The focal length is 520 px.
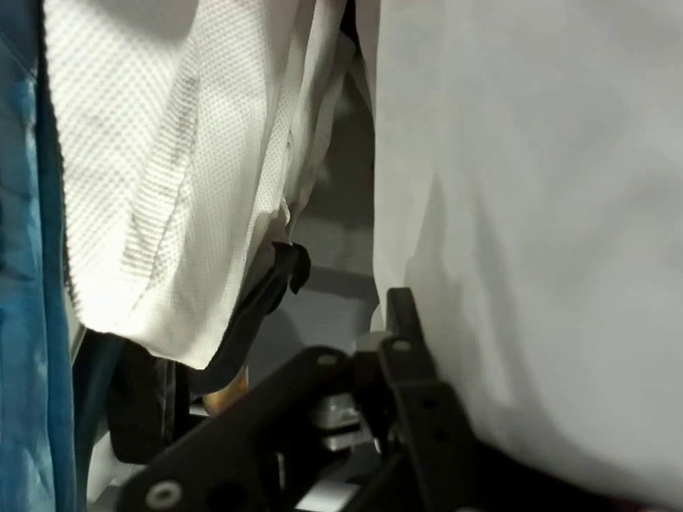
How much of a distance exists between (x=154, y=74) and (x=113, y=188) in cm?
4.0

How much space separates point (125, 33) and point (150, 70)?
0.01 meters

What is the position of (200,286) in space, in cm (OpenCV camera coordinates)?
(-7.2, 1.6, 26.8)

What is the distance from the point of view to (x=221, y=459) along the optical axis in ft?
0.29

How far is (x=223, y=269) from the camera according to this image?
0.954ft

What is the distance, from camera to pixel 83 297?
0.608 ft

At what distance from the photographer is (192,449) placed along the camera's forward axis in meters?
0.09

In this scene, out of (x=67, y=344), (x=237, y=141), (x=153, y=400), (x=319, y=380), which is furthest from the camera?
(x=153, y=400)

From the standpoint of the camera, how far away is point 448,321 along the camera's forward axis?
13.0 centimetres

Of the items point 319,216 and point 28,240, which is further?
point 319,216

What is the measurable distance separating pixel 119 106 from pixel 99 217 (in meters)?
0.04

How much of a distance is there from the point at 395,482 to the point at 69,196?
13.9cm

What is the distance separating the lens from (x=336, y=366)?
116 mm

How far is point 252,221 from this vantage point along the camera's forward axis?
33.8 centimetres

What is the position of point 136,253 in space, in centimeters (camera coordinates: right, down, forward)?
(-7.8, -0.1, 19.9)

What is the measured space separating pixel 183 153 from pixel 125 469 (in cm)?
26.3

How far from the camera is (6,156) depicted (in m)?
0.16

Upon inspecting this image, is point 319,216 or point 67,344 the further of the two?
point 319,216

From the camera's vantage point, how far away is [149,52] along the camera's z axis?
15.9 cm

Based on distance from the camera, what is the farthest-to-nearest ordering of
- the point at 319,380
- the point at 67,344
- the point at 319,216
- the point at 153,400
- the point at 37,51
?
the point at 319,216 → the point at 153,400 → the point at 67,344 → the point at 37,51 → the point at 319,380

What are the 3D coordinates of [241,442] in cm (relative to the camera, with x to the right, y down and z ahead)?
(-1.8, 3.3, 9.2)

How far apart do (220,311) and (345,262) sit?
1.087 feet

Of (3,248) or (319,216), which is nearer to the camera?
(3,248)
